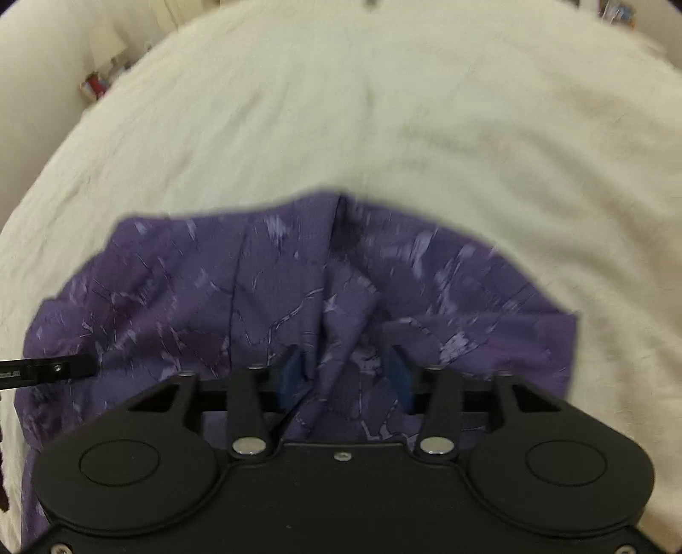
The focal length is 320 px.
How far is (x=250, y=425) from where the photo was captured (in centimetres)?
6.5

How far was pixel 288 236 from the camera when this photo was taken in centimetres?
18.5

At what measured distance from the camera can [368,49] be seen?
37.3 centimetres

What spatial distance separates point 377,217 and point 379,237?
0.016m

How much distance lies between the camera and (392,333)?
149 mm

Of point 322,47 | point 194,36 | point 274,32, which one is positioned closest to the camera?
point 322,47

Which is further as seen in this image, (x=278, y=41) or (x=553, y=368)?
(x=278, y=41)

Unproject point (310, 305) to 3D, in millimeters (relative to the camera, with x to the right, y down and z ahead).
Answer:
(-18, 11, 159)

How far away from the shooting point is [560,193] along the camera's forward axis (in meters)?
0.169

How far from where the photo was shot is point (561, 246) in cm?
15.5

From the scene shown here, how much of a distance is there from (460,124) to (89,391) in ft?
1.186

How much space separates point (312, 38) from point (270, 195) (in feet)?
1.429

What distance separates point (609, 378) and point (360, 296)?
0.141m

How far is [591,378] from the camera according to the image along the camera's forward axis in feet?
0.395

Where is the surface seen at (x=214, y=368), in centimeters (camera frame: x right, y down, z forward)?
(-7.6, 4.9, 16.7)

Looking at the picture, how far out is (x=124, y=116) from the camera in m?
0.494

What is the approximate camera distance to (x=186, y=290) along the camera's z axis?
19.0 cm

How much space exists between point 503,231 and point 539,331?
65 millimetres

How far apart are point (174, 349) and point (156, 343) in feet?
0.056

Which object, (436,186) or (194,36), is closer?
(436,186)

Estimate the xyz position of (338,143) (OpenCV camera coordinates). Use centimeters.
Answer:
(-0.7, -11.9, 25.3)

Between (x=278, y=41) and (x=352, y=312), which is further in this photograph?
(x=278, y=41)

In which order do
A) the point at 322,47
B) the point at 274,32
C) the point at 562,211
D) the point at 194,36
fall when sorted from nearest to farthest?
the point at 562,211
the point at 322,47
the point at 274,32
the point at 194,36
